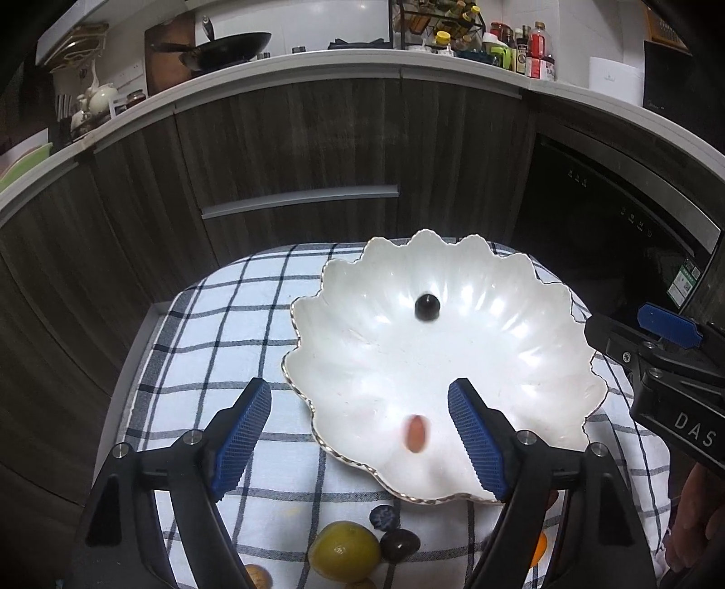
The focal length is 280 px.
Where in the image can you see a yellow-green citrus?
(345, 551)

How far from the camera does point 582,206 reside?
1.538ft

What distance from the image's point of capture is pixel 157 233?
2.312 ft

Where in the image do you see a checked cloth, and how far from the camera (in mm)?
[218,345], 282 mm

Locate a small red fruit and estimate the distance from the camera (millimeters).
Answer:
[415,433], 209 millimeters

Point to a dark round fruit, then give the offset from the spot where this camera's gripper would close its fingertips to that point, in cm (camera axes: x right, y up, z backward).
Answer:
(426, 307), offset (7.0, 3.5, -15.5)

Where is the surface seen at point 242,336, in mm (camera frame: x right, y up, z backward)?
(-131, -32, -291)

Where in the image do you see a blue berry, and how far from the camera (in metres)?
(384, 517), 0.157 metres

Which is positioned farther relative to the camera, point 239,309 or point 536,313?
point 239,309

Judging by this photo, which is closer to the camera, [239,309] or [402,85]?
[239,309]

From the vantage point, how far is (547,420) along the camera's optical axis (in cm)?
18.7

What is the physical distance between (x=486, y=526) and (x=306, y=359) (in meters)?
0.203

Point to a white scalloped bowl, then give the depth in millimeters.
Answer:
[521,326], 266 millimeters

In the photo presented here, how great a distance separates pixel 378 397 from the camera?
23.6cm

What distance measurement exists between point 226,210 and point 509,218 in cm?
87.9

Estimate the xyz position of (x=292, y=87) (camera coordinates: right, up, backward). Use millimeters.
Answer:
(-158, 523, -493)

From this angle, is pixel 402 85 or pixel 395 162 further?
pixel 395 162

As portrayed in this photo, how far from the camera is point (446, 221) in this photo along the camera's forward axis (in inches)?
31.88

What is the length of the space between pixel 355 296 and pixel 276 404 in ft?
0.438

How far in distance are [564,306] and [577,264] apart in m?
0.463

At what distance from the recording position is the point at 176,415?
0.715 feet

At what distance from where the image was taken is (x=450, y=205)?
77.0 cm

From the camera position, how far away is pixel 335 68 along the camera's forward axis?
0.470m
